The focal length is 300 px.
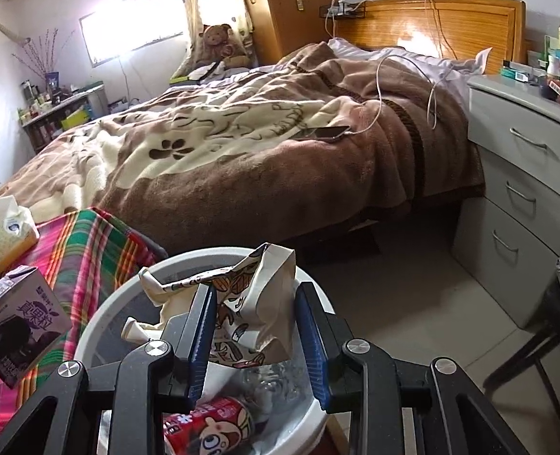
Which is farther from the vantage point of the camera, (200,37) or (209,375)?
(200,37)

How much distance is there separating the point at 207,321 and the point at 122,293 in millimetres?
231

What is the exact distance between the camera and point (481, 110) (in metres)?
0.56

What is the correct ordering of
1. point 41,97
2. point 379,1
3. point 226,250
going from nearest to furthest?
1. point 226,250
2. point 379,1
3. point 41,97

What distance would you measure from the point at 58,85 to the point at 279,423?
3078 mm

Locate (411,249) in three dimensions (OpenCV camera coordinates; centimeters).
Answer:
(45.4, 7.7, 94.7)

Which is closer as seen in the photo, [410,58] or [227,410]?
[227,410]

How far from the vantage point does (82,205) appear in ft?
1.98

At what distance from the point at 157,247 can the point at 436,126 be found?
700 mm

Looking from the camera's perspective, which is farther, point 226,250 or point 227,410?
point 226,250

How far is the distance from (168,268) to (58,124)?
2612mm

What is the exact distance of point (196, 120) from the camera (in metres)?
0.80

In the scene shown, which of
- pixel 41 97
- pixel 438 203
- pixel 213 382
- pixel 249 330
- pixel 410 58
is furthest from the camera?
pixel 41 97

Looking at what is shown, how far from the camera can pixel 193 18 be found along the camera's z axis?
1.97 meters

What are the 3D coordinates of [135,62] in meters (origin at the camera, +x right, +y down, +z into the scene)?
(-1.278, -1.497, 2.143)

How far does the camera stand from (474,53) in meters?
0.79

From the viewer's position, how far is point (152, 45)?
2.12m

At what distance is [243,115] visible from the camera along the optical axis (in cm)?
80.8

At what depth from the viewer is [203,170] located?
2.121 ft

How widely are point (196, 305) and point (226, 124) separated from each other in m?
0.78

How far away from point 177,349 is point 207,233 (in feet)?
1.65

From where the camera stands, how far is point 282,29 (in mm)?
1669

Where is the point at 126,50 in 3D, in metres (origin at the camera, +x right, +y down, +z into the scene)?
(-1.342, -1.600, 2.058)
